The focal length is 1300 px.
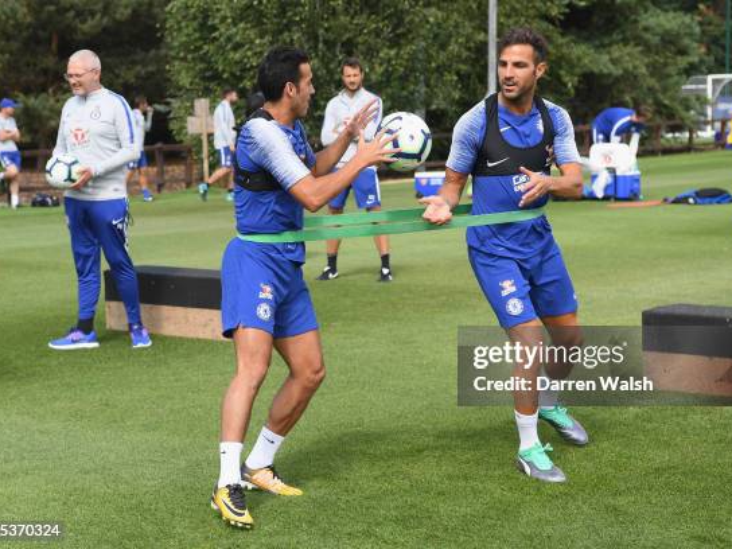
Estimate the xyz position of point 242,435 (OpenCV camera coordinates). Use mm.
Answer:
(-549, 717, 5809)

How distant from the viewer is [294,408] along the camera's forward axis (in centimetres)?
609

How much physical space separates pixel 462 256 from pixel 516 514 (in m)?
9.66

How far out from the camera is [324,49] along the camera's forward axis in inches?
1260

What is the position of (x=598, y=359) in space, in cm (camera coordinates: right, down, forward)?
(140, 52, 784)

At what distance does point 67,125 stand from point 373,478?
16.0 feet

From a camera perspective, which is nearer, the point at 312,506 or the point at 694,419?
the point at 312,506

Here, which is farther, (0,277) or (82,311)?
(0,277)

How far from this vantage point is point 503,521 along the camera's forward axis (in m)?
5.57

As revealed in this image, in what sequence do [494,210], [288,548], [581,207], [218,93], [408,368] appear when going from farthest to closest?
[218,93] → [581,207] → [408,368] → [494,210] → [288,548]

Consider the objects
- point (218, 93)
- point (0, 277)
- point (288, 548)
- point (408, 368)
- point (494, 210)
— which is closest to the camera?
point (288, 548)

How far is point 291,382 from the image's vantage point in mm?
6115

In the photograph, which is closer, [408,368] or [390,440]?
[390,440]

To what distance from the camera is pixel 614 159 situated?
2262 cm

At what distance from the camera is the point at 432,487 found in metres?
6.08

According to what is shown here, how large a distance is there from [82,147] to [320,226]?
4.22m

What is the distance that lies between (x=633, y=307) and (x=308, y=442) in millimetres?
4788

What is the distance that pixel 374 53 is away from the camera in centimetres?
3209

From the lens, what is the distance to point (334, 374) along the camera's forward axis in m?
8.69

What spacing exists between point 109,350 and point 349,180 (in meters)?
4.73

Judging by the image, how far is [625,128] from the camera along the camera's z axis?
2469 centimetres

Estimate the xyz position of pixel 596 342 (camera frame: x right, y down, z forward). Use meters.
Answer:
(1.55, 0.46, 8.70)

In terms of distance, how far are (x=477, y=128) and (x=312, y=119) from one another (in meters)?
27.4
